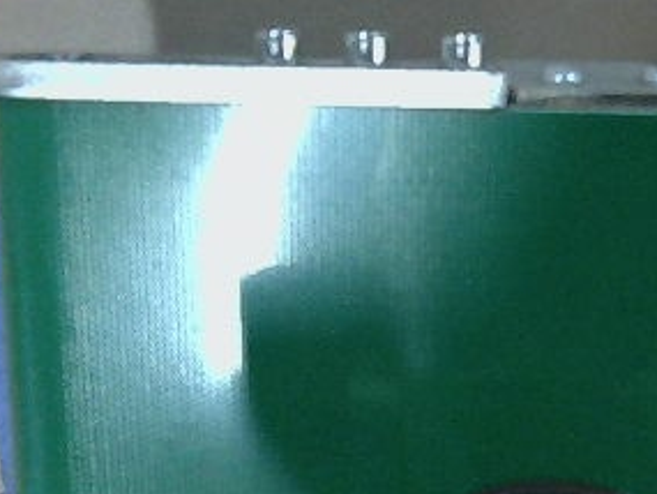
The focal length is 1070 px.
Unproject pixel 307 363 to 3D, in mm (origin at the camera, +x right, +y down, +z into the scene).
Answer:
(-3, 19, 171)

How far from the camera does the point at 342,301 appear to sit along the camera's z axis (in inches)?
6.64

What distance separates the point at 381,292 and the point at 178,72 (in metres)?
0.045

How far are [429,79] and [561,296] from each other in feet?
0.131

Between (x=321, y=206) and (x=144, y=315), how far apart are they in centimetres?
3.3

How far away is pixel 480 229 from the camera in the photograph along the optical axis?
6.48 inches

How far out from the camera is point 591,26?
8.72 inches

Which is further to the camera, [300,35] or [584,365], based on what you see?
[300,35]

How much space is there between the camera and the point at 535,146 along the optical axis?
0.528ft

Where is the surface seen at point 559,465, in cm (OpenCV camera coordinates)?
(3.8, 3.6, 17.1)

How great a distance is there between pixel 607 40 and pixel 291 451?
111 millimetres

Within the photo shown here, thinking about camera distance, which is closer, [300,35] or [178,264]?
[178,264]

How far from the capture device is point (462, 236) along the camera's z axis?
0.165m

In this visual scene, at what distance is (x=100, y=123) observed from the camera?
0.165 metres

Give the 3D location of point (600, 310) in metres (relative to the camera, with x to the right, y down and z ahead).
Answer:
(0.043, 0.010, 0.166)

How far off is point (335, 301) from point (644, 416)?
5.3cm

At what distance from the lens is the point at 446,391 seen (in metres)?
0.170

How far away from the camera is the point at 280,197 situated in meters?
0.166

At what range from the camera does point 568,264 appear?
16.4 centimetres

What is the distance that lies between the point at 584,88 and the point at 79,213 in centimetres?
8.0
